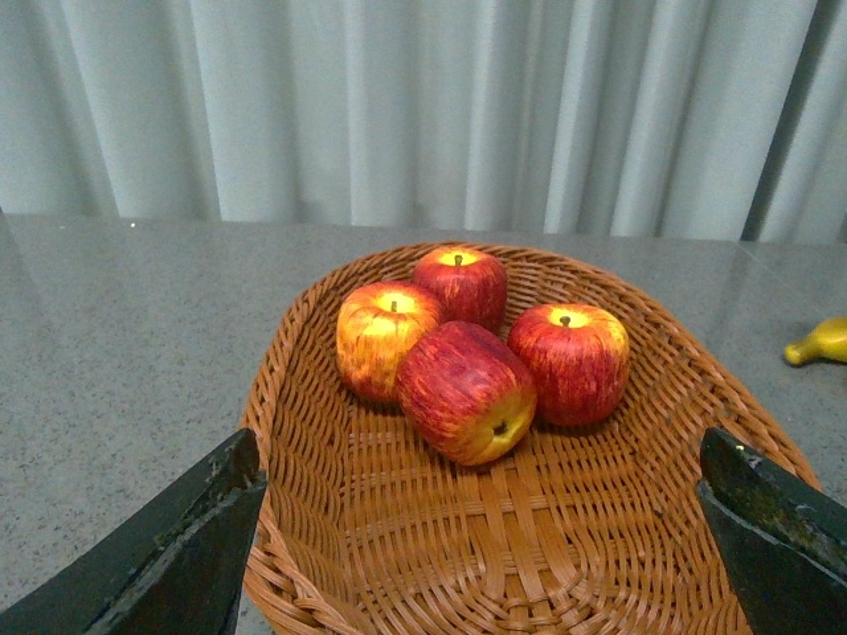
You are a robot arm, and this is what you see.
- Would it be accurate to say the banana is farther from the camera than the apple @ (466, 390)?
= yes
- Say someone nudges the wicker basket @ (577, 535) straight toward the middle of the picture. Would it slide right or left?
= left
- If x runs from the photo's left edge rightward, is the banana's x minus the apple's x positive?
= yes
- If the apple and the banana were towed in a line straight toward the camera, would the banana be in front?
= no
- To widen the gap between the banana and the apple, which way in the picture should the banana be slid, right or left?
= right
- Compared with the spot now at the image centre, does the wicker basket @ (577, 535) slip out of the picture later or earlier when the camera turns left?
= earlier
